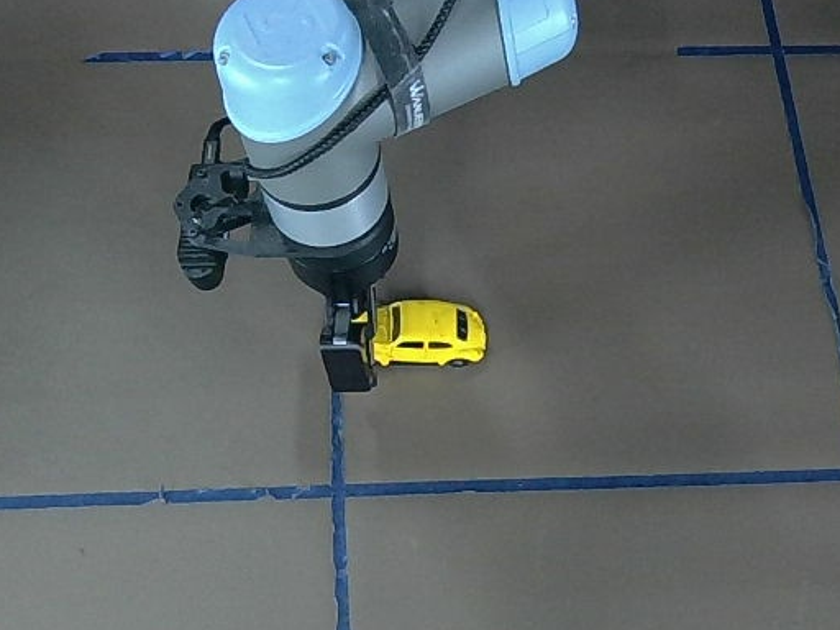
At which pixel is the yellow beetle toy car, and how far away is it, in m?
(409, 332), 0.852 m
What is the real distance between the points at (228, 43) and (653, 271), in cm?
46.4
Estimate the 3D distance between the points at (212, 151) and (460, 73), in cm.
21.2
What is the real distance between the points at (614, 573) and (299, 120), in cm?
41.7
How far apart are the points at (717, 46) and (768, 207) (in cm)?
16.8
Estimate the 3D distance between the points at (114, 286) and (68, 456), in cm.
14.3
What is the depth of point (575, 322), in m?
0.90
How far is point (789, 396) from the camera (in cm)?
88.2
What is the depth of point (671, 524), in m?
0.84
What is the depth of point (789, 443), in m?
0.87
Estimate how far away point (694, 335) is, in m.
0.90
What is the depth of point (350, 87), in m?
0.58
